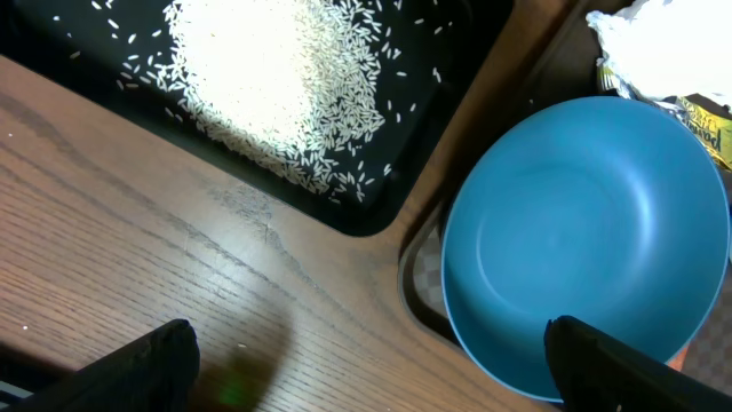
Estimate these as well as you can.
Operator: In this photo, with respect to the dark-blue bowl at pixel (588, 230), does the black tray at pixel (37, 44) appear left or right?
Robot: left
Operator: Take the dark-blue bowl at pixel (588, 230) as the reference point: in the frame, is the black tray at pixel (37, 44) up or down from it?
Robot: up
